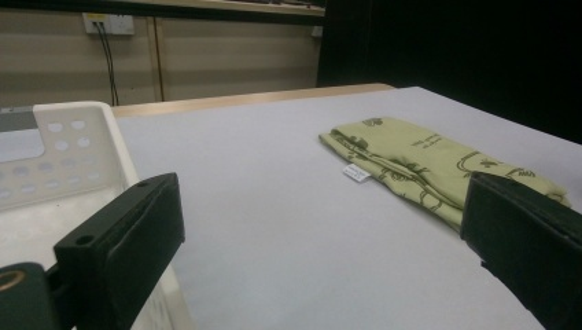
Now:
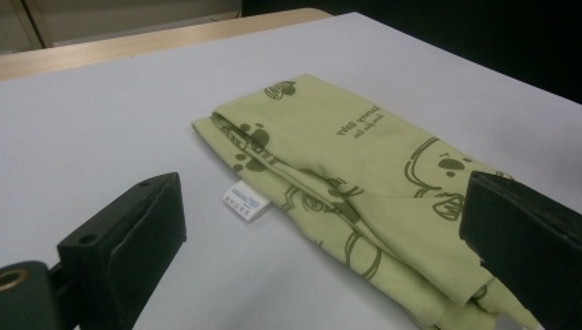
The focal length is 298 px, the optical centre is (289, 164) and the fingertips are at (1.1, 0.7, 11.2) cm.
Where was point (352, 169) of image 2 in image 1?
[422, 162]
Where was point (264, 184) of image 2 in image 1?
[367, 166]
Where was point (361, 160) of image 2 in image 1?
[428, 158]
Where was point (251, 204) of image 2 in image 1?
[361, 174]
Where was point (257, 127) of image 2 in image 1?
[360, 138]
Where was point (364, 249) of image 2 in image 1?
[431, 198]
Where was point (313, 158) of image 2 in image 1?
[397, 154]
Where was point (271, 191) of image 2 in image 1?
[372, 169]
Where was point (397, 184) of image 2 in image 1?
[451, 171]
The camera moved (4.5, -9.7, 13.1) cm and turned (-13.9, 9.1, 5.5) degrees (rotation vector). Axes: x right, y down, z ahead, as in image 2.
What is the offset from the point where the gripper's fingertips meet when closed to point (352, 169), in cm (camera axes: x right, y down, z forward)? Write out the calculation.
Same point in image 1: (422, 162)
Lens distortion: small
Without the rotation = (422, 162) rotated by (13.9, -9.1, -5.5) degrees = (368, 80)
Shift in y = 80 - 169 = -89 px
Pixels from centre = 80 - 164 = -84 px
Depth = (focal length * move down - pixels from centre * move ahead) / shift = (298 * (-9.7) - (-84) * 13.1) / (-89) = (-2890.6 - (-1100.4)) / (-89) = -1790.2 / (-89) = 20.1 cm
Right of the camera = (x - centre x) * depth / focal length = (352 - 289) * 20.1 / 298 = 4.2 cm
Down from the camera = (y - centre y) * depth / focal length = (169 - 164) * 20.1 / 298 = 0.3 cm
From the fingertips = (right, down, depth) - fingertips = (4.2, 0.3, 20.1) - (1.1, 0.7, 11.2) = (3.1, -0.4, 8.9) cm
Would closing now pinch that exact spot? no
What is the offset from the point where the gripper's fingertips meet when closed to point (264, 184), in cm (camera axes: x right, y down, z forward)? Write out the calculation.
Same point in image 1: (367, 166)
Lens distortion: small
Without the rotation = (367, 166) rotated by (13.9, -9.1, -5.5) degrees = (316, 88)
Shift in y = 88 - 184 = -96 px
Pixels from centre = 88 - 164 = -76 px
Depth = (focal length * move down - pixels from centre * move ahead) / shift = (298 * (-9.7) - (-76) * 13.1) / (-96) = (-2890.6 - (-995.6)) / (-96) = -1895 / (-96) = 19.7 cm
Right of the camera = (x - centre x) * depth / focal length = (264 - 289) * 19.7 / 298 = -1.7 cm
Down from the camera = (y - centre y) * depth / focal length = (184 - 164) * 19.7 / 298 = 1.3 cm
From the fingertips = (right, down, depth) - fingertips = (-1.7, 1.3, 19.7) - (1.1, 0.7, 11.2) = (-2.8, 0.6, 8.5) cm
Would closing now pinch that exact spot? no
